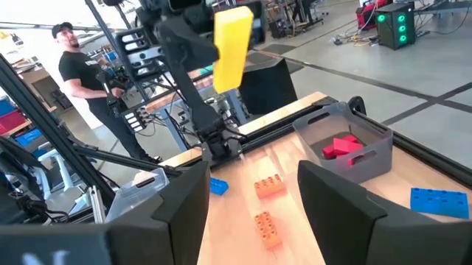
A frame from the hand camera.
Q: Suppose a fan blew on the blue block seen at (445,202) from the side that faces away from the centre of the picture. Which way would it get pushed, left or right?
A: left
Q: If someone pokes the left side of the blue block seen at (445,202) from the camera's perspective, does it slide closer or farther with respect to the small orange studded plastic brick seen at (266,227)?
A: farther
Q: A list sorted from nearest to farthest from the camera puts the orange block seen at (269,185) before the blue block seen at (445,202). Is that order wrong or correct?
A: wrong
